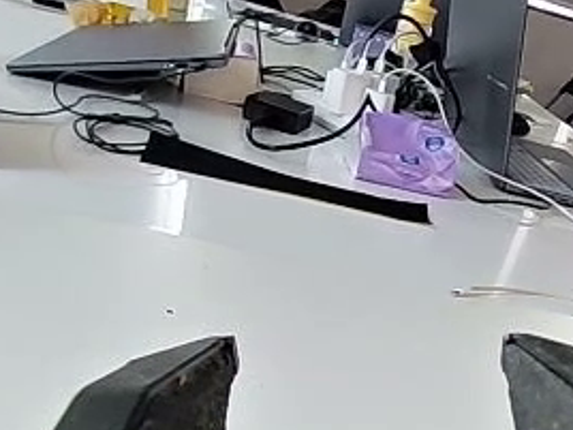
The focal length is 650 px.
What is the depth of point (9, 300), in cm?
35.3
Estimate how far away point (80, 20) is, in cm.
95.8
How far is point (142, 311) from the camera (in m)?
0.379
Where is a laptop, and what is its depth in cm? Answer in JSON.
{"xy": [48, 60], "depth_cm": 71.3}
